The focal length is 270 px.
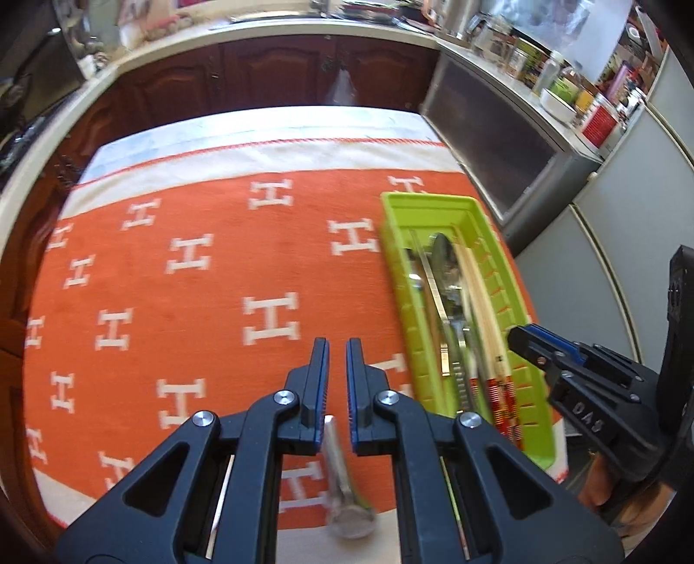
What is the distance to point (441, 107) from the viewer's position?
0.79m

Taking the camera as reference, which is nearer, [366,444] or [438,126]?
[366,444]

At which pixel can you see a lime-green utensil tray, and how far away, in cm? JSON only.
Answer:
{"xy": [434, 204], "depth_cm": 27.5}

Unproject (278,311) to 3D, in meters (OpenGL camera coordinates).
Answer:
(-0.055, -0.035, -0.234)

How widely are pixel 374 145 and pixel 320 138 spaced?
83 mm

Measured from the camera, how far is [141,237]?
0.25 m

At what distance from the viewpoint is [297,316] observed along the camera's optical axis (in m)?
0.23

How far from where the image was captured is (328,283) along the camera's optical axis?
0.829 feet

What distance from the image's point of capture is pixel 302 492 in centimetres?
15.9

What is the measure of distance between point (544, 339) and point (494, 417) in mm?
106

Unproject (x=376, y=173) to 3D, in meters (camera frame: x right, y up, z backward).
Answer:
(0.049, 0.133, -0.339)

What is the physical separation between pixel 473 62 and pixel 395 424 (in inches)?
36.26

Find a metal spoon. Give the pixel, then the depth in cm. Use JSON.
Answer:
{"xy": [343, 486], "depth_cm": 15.2}

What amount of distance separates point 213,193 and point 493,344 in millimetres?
359

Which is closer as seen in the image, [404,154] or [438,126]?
[404,154]

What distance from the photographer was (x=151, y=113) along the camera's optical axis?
0.62 metres

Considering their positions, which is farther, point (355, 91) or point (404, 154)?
point (355, 91)

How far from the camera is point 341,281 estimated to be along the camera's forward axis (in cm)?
25.6

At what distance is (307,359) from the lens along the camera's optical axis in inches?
8.53
